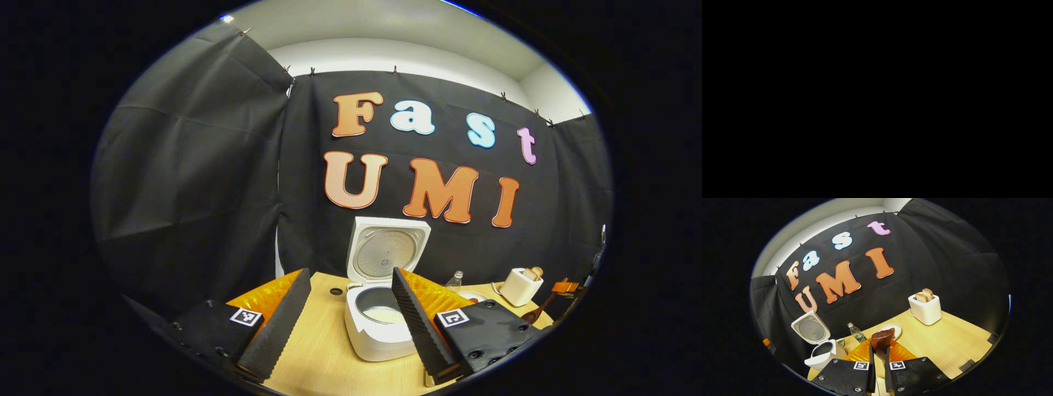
closest between the rice cooker at pixel (x=378, y=308) and the spot at pixel (x=311, y=184)	The rice cooker at pixel (x=378, y=308).
the spot at pixel (x=343, y=209) distance to camera	905 millimetres.
camera-to-spot at pixel (x=354, y=194) distance	878 millimetres.
camera-to-spot at pixel (x=458, y=238) distance	759 millimetres.
